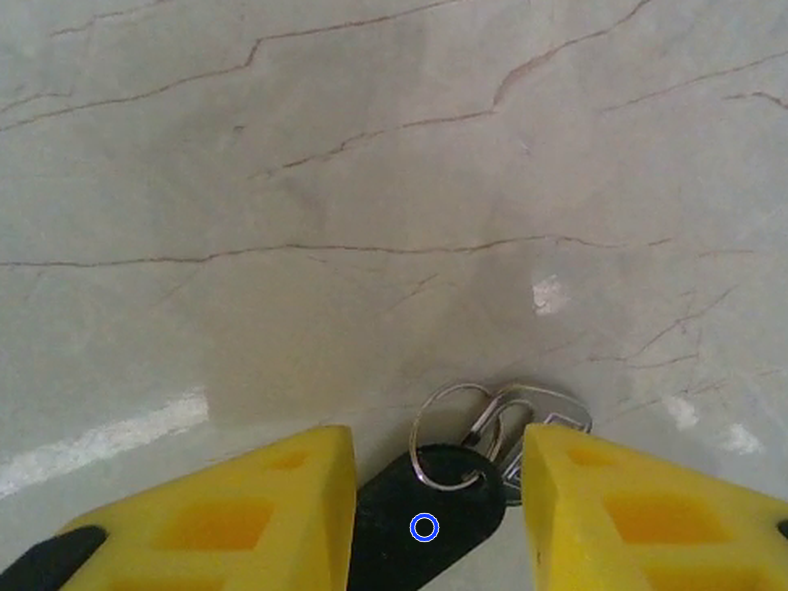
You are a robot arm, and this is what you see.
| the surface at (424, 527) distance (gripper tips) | 0.7 inches |
